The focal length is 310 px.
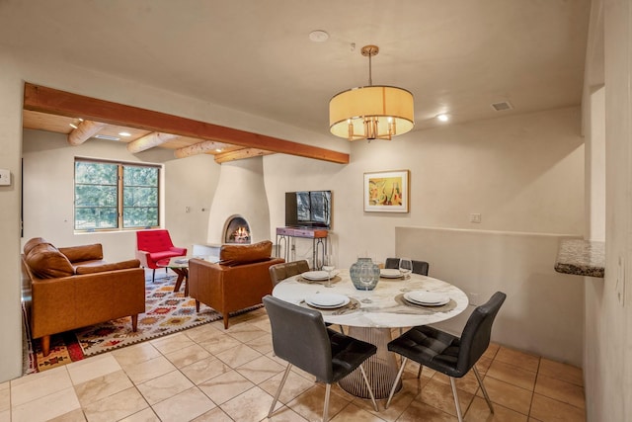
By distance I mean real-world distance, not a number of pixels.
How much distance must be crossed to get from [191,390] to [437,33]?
3002 mm

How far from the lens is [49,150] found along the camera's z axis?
211 inches

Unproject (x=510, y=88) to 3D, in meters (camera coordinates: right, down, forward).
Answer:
(1.79, -1.13, 2.89)

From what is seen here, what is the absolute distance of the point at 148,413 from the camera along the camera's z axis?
205 cm

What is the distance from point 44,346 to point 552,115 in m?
5.52

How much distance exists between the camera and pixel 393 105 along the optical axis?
1.96 m

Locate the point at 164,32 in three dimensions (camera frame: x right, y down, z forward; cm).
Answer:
(-97, -115, 200)

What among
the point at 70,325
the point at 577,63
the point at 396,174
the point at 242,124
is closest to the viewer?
the point at 577,63

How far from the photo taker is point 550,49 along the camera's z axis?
218cm

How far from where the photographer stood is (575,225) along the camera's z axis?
131 inches

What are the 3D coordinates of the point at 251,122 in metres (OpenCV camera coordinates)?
(-0.78, -1.08, 3.79)

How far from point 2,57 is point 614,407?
12.3 ft

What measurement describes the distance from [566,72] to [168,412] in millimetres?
3903

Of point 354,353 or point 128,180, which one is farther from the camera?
point 128,180

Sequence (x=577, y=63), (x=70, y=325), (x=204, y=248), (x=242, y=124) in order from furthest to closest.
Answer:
(x=204, y=248) → (x=242, y=124) → (x=70, y=325) → (x=577, y=63)

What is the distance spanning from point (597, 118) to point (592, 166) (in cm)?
30

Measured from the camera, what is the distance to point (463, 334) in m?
1.72

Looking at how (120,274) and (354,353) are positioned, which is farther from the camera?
(120,274)

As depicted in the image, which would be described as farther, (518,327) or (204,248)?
(204,248)

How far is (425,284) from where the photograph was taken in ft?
7.97

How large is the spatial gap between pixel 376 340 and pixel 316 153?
117 inches

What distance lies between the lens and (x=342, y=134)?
251cm

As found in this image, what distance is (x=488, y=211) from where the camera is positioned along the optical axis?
3873mm
